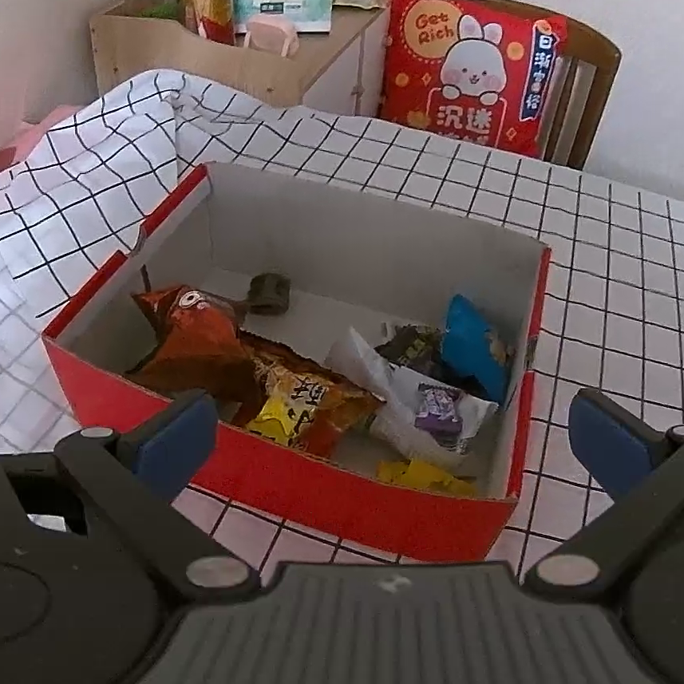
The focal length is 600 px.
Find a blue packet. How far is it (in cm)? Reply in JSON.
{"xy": [472, 349], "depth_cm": 40.7}
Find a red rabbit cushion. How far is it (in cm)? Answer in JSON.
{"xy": [468, 69], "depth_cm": 112.5}
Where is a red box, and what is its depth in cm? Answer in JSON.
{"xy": [366, 259], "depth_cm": 47.5}
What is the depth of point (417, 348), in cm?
43.3
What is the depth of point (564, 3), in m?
1.15
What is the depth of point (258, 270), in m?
0.51
